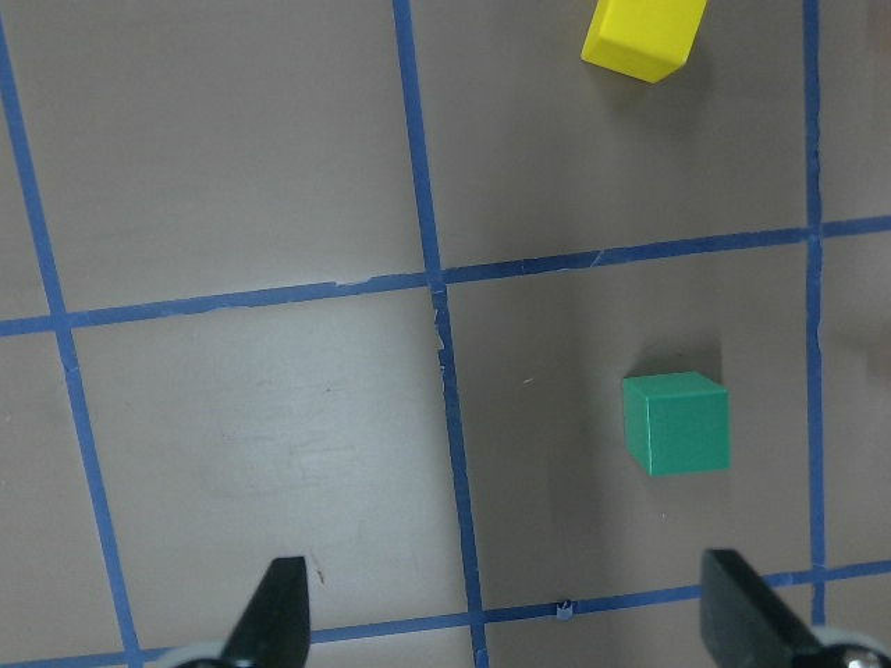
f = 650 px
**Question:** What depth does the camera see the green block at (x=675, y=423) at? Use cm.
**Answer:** approx. 38 centimetres

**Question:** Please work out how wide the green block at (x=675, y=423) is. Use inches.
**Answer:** approx. 3 inches

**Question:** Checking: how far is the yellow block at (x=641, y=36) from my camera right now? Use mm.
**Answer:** approx. 341 millimetres

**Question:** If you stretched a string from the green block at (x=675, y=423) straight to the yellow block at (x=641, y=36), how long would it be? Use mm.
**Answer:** approx. 215 millimetres

